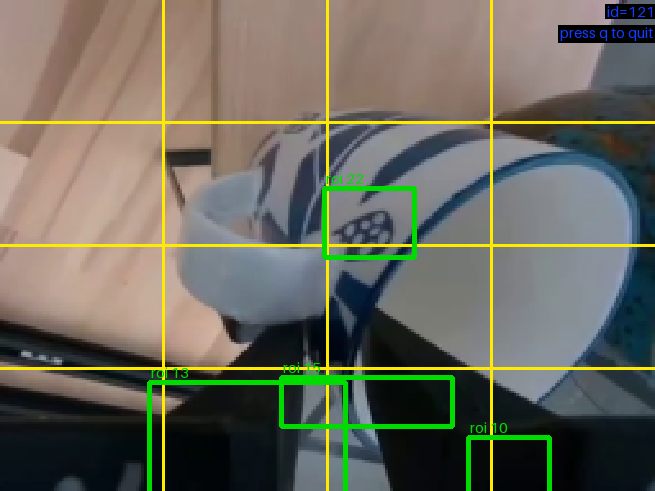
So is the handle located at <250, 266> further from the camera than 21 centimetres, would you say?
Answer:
No.
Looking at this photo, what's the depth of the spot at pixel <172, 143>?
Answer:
29.8 centimetres.
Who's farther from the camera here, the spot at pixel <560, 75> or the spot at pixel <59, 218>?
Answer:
The spot at pixel <59, 218>.
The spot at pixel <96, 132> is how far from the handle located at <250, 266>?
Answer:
23.2 centimetres.
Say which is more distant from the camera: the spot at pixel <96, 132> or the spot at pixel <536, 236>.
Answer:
The spot at pixel <96, 132>.
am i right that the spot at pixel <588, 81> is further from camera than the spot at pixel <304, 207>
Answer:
Yes.
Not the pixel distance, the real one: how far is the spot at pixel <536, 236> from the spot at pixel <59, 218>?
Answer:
28.5 centimetres.
